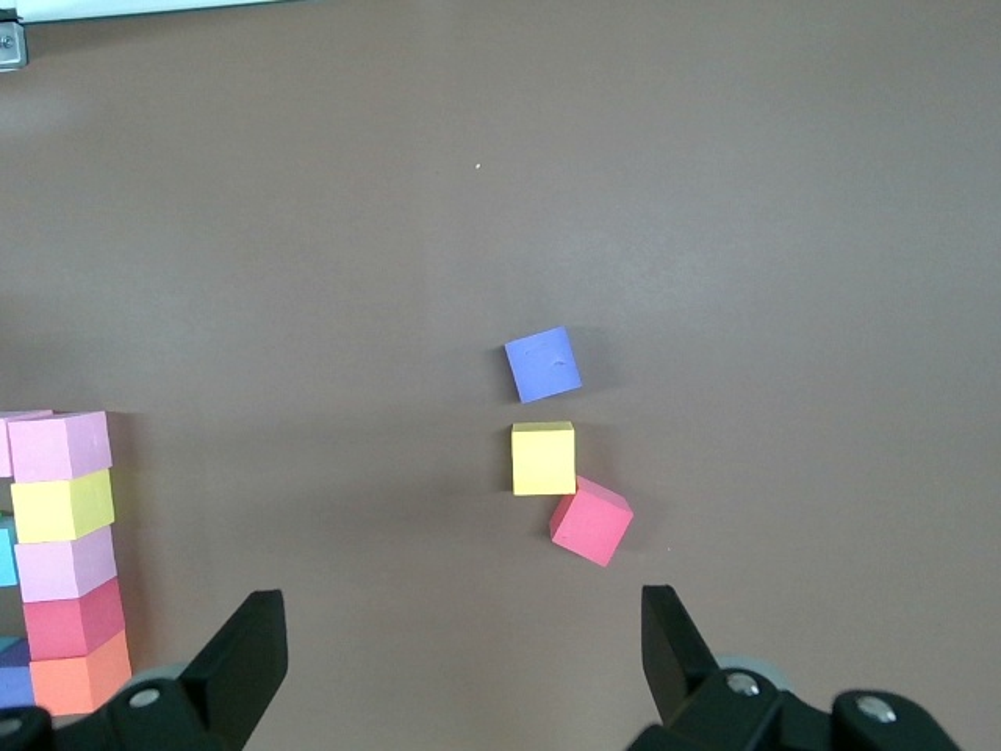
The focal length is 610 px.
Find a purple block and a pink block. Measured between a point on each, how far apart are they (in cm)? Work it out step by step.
Purple block: at (64, 446), depth ≈ 60.0 cm
Pink block: at (588, 524), depth ≈ 58.7 cm
Gap across the image ≈ 52.7 cm
Depth gap = 60.0 - 58.7 = 1.3 cm
Total distance = √(gap across the image² + depth gap²) = √(52.7² + 1.3²) = 52.7 cm
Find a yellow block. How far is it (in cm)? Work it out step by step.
Position in the image: (543, 452)
Opposite edges: (542, 423), (545, 494)
Apparent size = √((545 - 542)² + (494 - 423)²) = 71 px
True size ≈ 6.8 cm
Depth = focal length × true size / apparent size = 610 × 6.8 / 71 = 58.4 cm
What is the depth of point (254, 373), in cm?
64.6
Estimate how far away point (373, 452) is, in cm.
64.6
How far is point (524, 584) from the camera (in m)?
0.649
